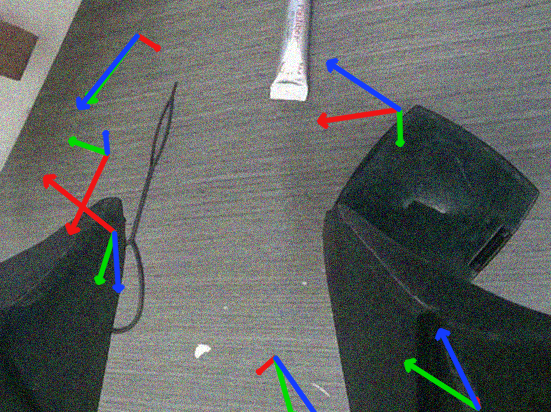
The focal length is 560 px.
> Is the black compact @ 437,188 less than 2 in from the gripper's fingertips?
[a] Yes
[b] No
[b] No
